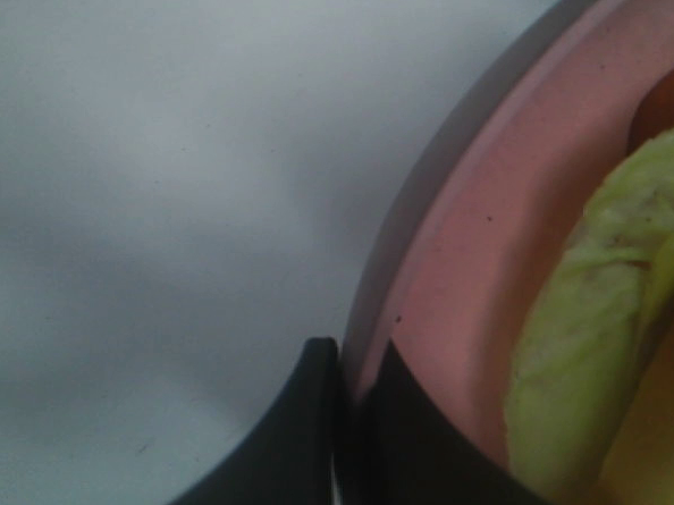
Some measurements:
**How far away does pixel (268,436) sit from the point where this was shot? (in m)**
Maybe 0.080 metres.

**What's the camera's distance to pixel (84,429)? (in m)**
Its depth is about 0.232 metres.

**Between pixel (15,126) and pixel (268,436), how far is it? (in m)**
My estimate is 0.153 metres.

